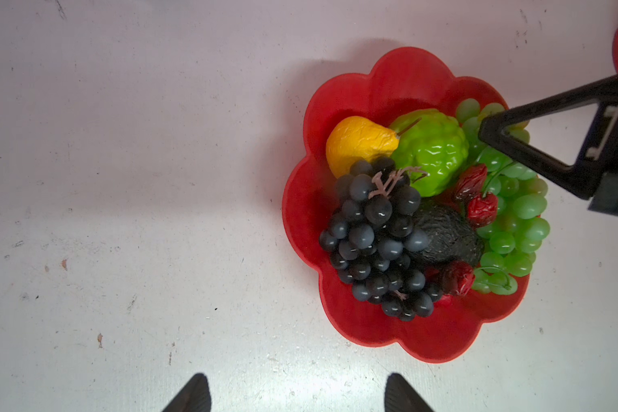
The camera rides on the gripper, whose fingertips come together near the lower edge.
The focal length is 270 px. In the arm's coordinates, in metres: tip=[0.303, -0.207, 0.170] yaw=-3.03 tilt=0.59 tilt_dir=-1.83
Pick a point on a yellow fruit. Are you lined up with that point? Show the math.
Yellow fruit: at (360, 140)
Going straight down, the gripper lands at: (251, 310)
Error right in the image ≈ 0.079 m
Error up in the image ≈ 0.131 m
Image right, in the arm's axes = (cos(yaw), sin(yaw)) = (cos(-3.03), sin(-3.03)) = (-0.994, -0.111)
Image up, in the arm's axes = (-sin(yaw), cos(yaw)) = (0.111, -0.994)
Move = error right * image right + error up * image up = 0.079 * (-0.994, -0.111) + 0.131 * (0.111, -0.994) = (-0.064, -0.139) m
Goal = tip + move = (0.303, -0.207) + (-0.064, -0.139) = (0.239, -0.346) m
Distance to move = sqrt((-0.064)^2 + (-0.139)^2) = 0.153 m
Lined up (within 0.02 m)? 0.153 >= 0.02, so no
